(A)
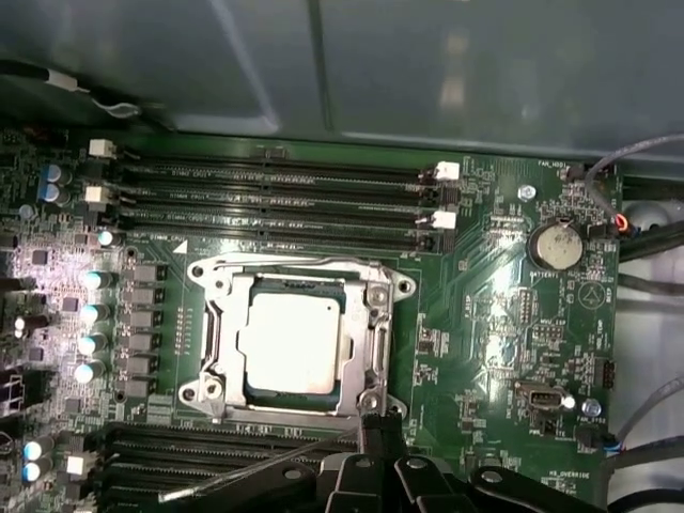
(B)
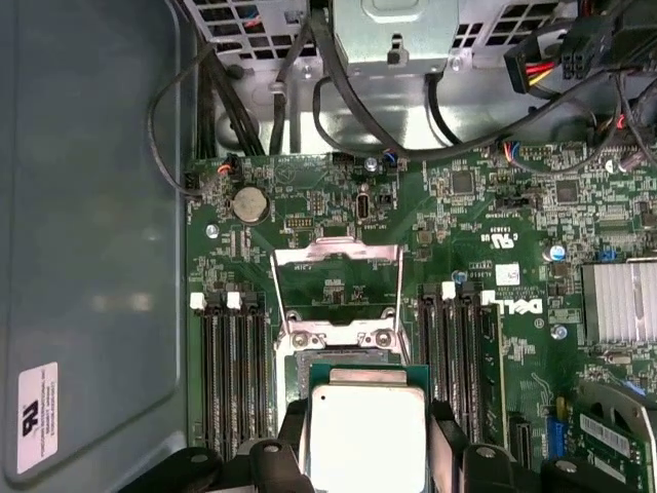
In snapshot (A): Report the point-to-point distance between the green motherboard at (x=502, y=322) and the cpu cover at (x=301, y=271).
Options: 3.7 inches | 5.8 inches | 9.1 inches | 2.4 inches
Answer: 3.7 inches
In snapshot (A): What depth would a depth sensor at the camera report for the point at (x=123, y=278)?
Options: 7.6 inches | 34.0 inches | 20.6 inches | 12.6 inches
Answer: 7.6 inches
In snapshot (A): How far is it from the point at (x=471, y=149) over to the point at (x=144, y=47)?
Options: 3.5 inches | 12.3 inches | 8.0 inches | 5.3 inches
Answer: 5.3 inches
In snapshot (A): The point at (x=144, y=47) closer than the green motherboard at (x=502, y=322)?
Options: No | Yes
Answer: Yes
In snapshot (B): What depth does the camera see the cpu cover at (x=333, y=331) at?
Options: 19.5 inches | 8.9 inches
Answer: 8.9 inches
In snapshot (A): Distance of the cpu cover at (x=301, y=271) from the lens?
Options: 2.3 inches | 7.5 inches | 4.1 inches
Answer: 7.5 inches
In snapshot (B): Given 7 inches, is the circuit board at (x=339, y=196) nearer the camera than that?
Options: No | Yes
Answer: No
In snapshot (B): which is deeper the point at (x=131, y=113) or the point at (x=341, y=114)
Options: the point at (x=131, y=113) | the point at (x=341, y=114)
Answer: the point at (x=341, y=114)
